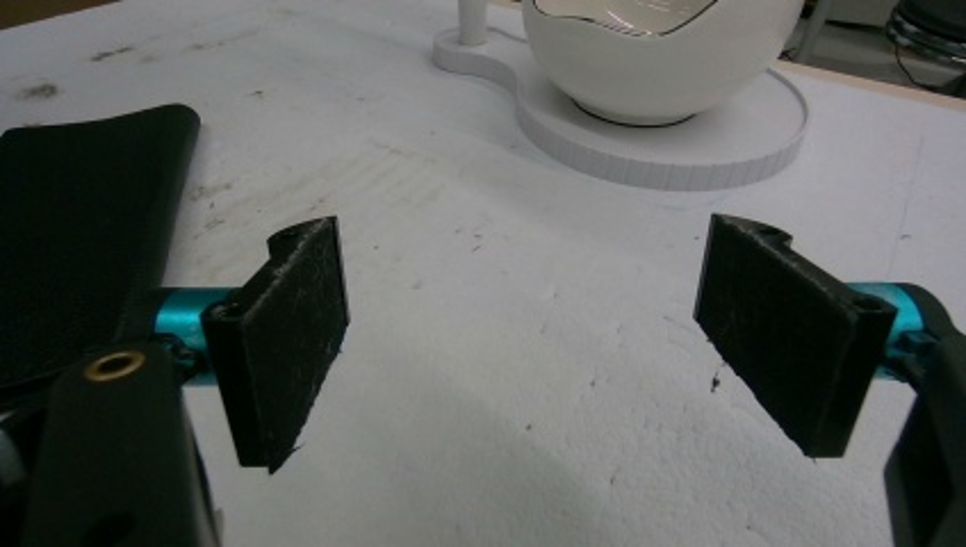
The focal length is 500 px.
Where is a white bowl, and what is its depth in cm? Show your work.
Position in the image: (648, 60)
Edge pixels: (538, 62), (771, 62)
Span in the image = 771 - 538 = 233 px
Real span ≈ 11.0 cm
Depth = focal length · real span / span in the image = 500 · 11.0 / 233 = 23.6 cm
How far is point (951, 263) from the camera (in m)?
0.205
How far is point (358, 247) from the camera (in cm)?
22.1
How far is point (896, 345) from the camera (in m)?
0.077
